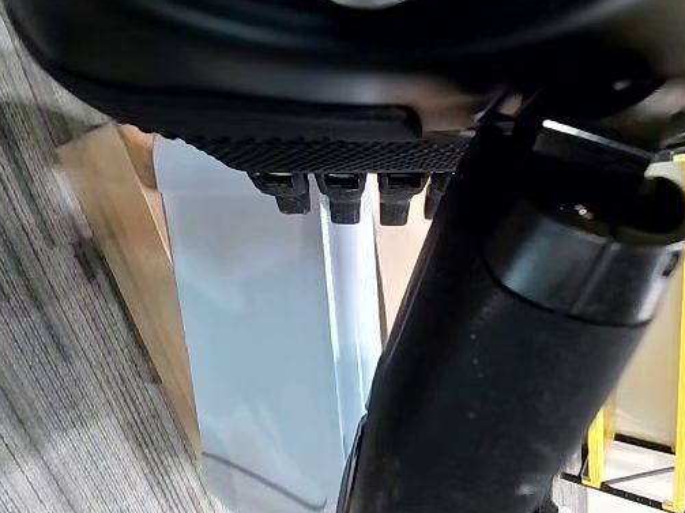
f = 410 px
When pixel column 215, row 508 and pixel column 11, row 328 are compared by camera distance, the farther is pixel column 215, row 508.
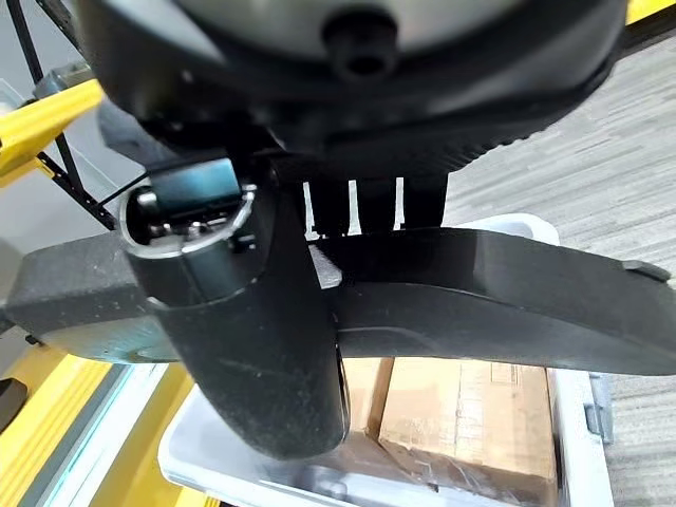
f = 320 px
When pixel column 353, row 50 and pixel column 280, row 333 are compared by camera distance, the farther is pixel column 280, row 333.
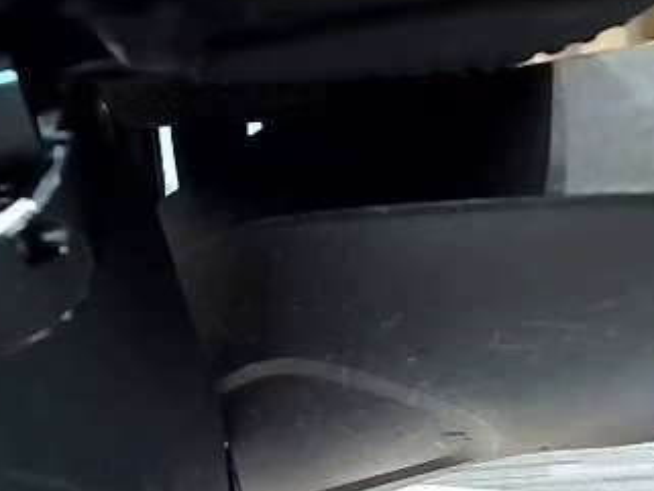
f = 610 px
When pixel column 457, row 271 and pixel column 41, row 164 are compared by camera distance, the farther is pixel column 457, row 271.
